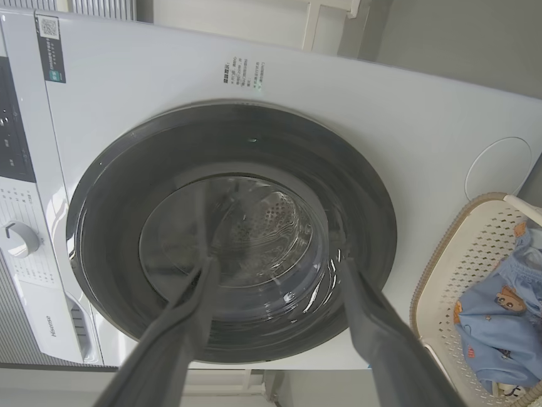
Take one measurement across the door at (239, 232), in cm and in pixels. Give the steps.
Real size: about 43.4 cm
Edges: (71, 223), (395, 241)
Size in the image = sqrt((395 - 71)^2 + (241 - 223)^2) = 324 px
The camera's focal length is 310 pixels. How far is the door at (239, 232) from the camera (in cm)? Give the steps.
Distance from the camera = focal length * real size / size in the image = 310 * 43.4 / 324 = 41.5 cm
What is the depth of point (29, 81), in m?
0.338
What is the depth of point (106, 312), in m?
0.480
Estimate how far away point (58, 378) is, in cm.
166.3
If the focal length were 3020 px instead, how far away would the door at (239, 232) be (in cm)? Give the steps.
Distance from the camera = focal length * real size / size in the image = 3020 * 43.4 / 324 = 404.5 cm
